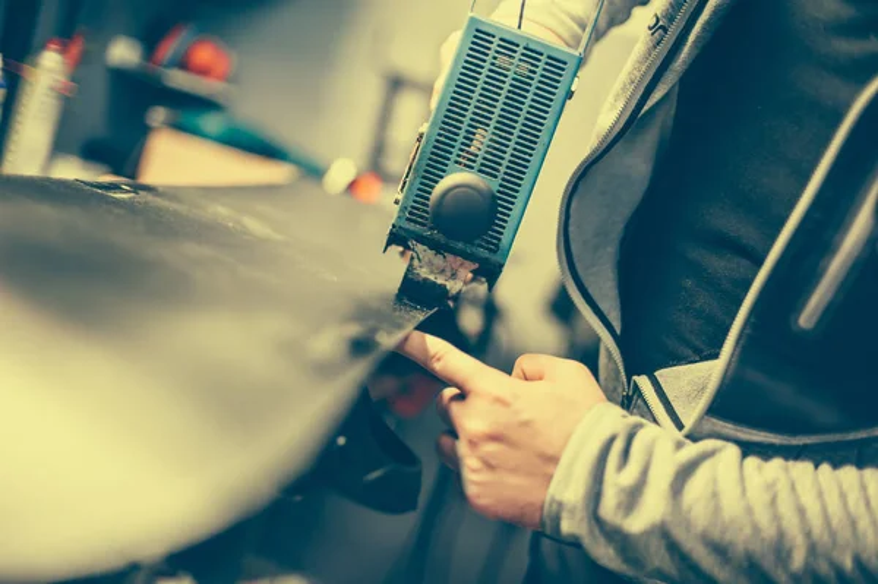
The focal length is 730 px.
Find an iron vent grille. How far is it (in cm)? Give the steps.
Position in the image: (492, 123)
Opposite edges: (425, 226), (521, 44)
Size in pixels = √((521 − 425)² + (226 − 44)²) = 206 px
Physical size ≈ 14.6 cm
Distance = focal length × physical size / size in pixels = 730 × 14.6 / 206 = 51.7 cm
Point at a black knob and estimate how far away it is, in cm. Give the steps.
Position in the image: (463, 207)
Opposite edges: (463, 173), (464, 242)
Size in pixels = √((464 − 463)² + (242 − 173)²) = 69 px
Physical size ≈ 4.5 cm
Distance = focal length × physical size / size in pixels = 730 × 4.5 / 69 = 47.6 cm
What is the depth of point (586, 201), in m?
0.58
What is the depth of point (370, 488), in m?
0.45
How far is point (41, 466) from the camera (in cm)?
30.4
